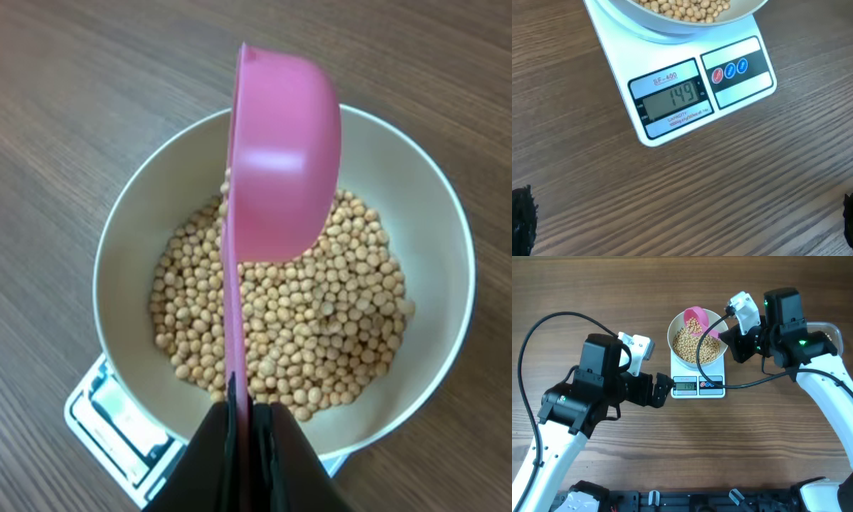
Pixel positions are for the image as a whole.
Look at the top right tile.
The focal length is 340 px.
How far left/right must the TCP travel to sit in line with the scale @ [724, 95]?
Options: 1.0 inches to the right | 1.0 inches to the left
1.0 inches to the right
